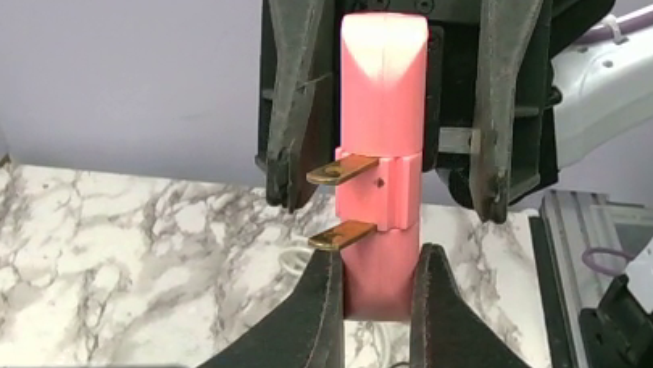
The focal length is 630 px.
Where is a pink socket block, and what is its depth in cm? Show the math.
Pixel: (382, 46)
Endpoints: (374, 318), (385, 13)
Span in pixels = √((385 − 374)² + (318 − 13)²) = 305 px
Actual span ≈ 6.1 cm
Depth = focal length × actual span ÷ span in pixels = 630 × 6.1 ÷ 305 = 12.6 cm
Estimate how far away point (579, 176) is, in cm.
87.9
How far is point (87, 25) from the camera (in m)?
0.755
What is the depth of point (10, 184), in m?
0.808
